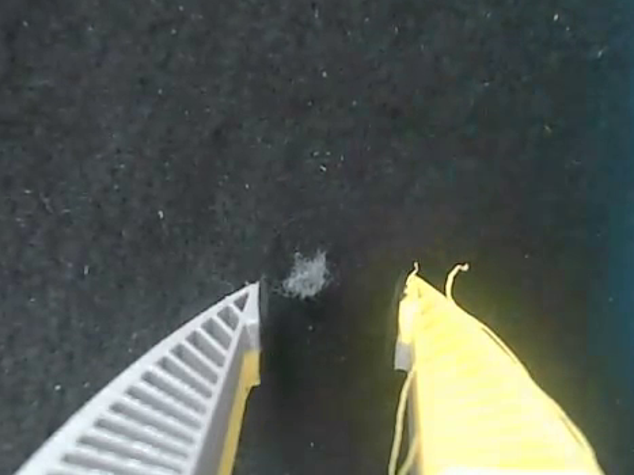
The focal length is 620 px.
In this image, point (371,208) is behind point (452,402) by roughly 0.040 meters.
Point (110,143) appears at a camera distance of 0.132 meters.
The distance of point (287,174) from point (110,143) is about 0.038 meters.
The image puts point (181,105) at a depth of 0.132 meters.
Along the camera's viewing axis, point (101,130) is 0.132 meters out.
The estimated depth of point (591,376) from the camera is 0.134 meters.
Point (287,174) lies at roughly 0.132 meters from the camera.
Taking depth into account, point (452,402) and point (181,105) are 0.082 meters apart.
